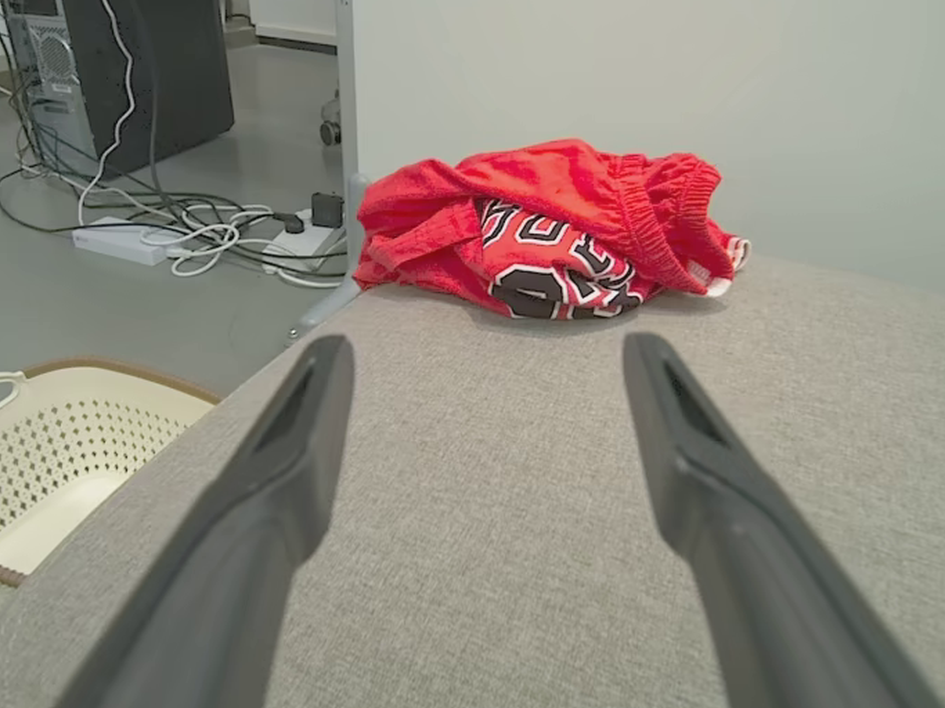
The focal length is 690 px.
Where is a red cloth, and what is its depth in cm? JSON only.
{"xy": [556, 228], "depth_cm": 37.9}
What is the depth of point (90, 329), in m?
1.101
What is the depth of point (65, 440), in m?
0.717
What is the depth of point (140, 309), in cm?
115.5
